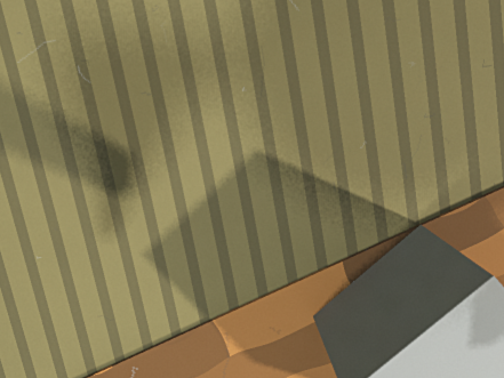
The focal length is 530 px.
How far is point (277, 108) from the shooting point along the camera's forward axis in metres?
0.14

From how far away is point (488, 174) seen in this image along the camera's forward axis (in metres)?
0.14

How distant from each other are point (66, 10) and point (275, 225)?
0.08 metres

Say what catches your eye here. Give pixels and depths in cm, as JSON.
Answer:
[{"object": "cube", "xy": [438, 331], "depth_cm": 10.8}]

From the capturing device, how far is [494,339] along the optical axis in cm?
10.9

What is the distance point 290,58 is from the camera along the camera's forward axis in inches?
5.29

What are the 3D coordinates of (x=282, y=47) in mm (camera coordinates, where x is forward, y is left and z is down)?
(134, -7, -36)

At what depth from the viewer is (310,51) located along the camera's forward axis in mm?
134

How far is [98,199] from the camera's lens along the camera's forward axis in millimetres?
138

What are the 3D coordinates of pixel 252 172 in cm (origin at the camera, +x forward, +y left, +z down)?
(13.9, 0.0, -0.4)

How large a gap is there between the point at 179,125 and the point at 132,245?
35 mm

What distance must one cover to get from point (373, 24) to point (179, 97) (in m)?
0.05

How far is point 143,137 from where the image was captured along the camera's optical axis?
0.446ft

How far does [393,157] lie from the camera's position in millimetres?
141
